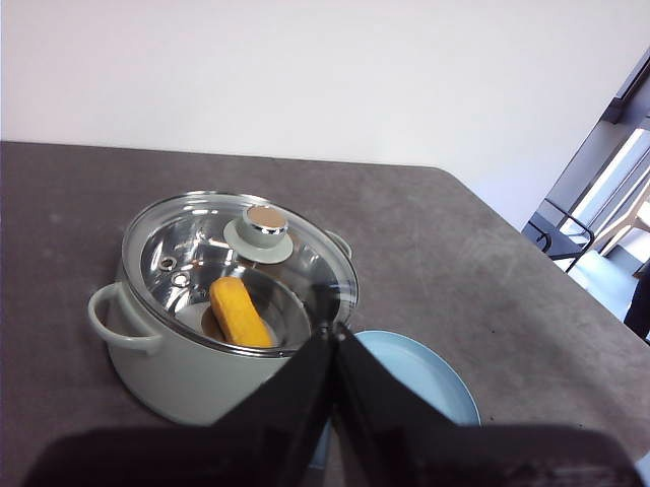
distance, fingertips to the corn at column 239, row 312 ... 36.9 centimetres
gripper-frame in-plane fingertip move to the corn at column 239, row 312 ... 9.8 centimetres to the left, 16.6 centimetres down
